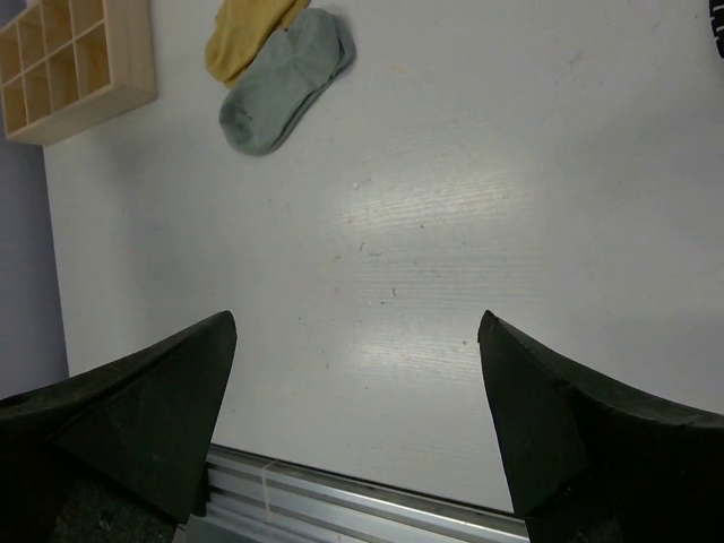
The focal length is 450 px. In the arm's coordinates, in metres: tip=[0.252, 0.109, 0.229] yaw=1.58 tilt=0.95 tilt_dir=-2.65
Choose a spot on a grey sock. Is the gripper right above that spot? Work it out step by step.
Grey sock: at (300, 61)
Where the gripper would land: (528, 274)
Gap right in the picture ≈ -0.203 m
Gap up in the picture ≈ 0.191 m
Picture right, in the arm's axes = (cos(yaw), sin(yaw)) = (cos(1.58), sin(1.58)) = (-0.009, 1.000)
Picture up, in the arm's axes = (-sin(yaw), cos(yaw)) = (-1.000, -0.009)
Move = gap right × picture right + gap up × picture up = -0.203 × (-0.009, 1.000) + 0.191 × (-1.000, -0.009) = (-0.189, -0.205) m
Target = tip + move = (0.252, 0.109) + (-0.189, -0.205) = (0.063, -0.096) m
Length of the move = √((-0.189)² + (-0.205)²) = 0.279 m
Lined up (within 0.02 m)? 0.279 ≥ 0.02, so no
